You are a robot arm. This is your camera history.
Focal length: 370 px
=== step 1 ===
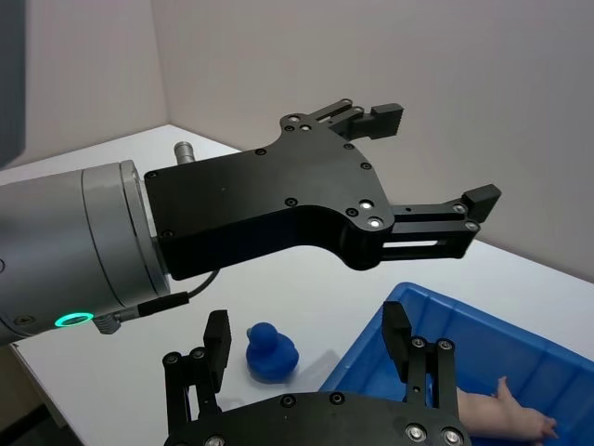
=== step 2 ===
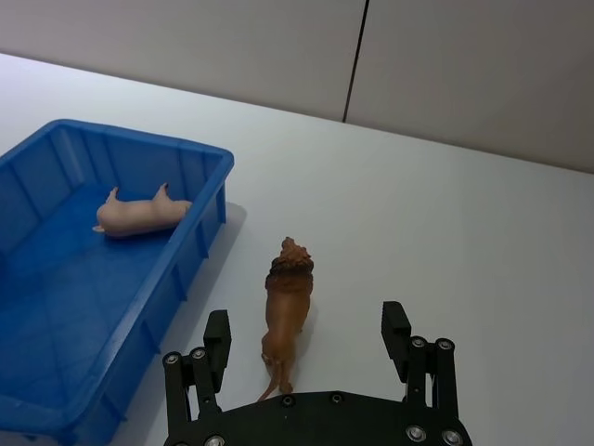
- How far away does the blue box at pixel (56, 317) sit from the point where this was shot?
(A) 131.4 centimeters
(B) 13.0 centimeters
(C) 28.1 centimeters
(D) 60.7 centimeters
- (C) 28.1 centimeters
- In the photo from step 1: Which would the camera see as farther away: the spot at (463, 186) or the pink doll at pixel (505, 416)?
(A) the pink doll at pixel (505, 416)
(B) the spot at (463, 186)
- (B) the spot at (463, 186)
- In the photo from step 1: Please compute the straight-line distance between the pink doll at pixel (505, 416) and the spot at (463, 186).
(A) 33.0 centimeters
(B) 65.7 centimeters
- (A) 33.0 centimeters
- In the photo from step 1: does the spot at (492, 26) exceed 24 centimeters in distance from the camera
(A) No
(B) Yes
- (B) Yes
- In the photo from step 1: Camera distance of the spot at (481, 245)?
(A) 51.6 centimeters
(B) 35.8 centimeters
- (A) 51.6 centimeters
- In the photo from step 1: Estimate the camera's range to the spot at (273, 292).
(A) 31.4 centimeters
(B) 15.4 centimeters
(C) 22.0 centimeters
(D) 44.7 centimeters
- (D) 44.7 centimeters
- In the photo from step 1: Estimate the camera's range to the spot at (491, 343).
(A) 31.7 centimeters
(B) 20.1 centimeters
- (A) 31.7 centimeters
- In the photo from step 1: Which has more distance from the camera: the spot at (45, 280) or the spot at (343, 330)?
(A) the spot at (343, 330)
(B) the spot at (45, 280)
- (A) the spot at (343, 330)
